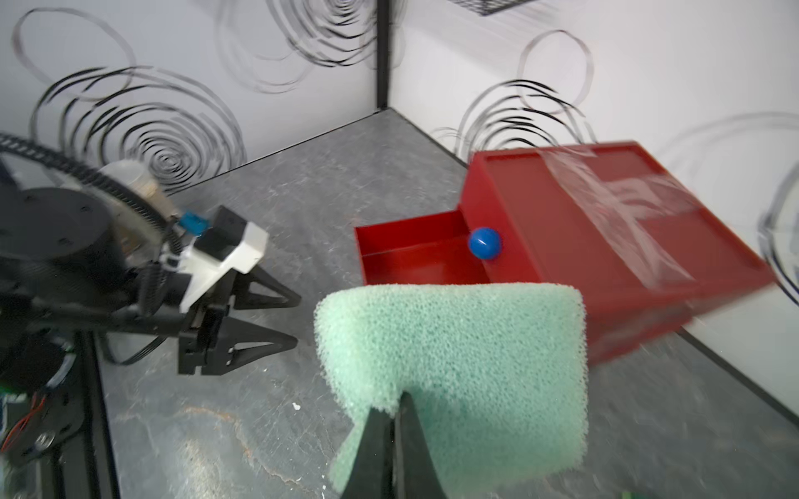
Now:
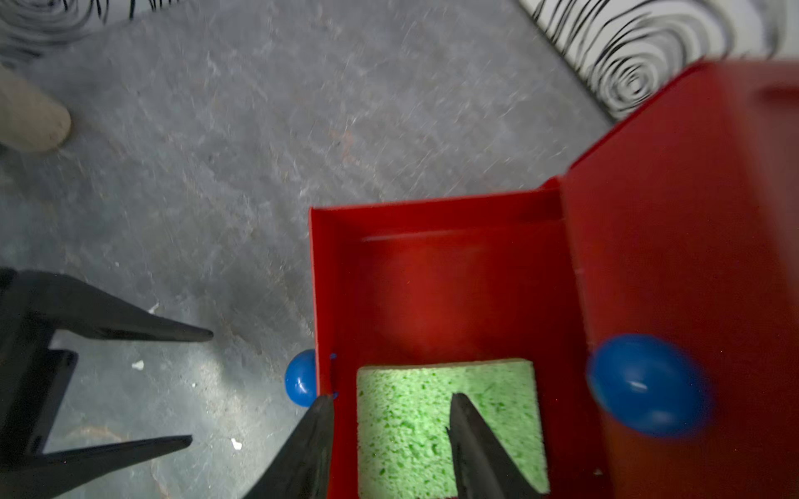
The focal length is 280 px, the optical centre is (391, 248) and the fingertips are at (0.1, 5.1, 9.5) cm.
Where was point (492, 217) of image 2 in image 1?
[439, 233]
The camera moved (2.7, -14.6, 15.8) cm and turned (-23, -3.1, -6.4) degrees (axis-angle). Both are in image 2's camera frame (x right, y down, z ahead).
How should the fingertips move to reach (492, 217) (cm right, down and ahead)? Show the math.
Match in image 1: (439, 233)
Lens distortion: small
With the camera's turn undone = (439, 233) rotated by (23, 3.1, 6.4) degrees = (469, 118)
Shift in y = 118 − 217 = -99 px
Pixels from centre = 118 − 248 = -130 px
Depth = (focal length × move down − pixels from centre × move ahead) / shift = (280 × (-14.6) − (-130) × 15.8) / (-99) = (-4088 − (-2054)) / (-99) = -2034 / (-99) = 20.5 cm
Right of the camera ≈ 7.4 cm
Down from the camera ≈ -2.1 cm
Offset = (right, down, depth) − fingertips = (7.4, -2.1, 20.5) − (0.1, 5.1, 9.5) = (7.3, -7.2, 11.0) cm
Would closing now pinch that exact spot? no
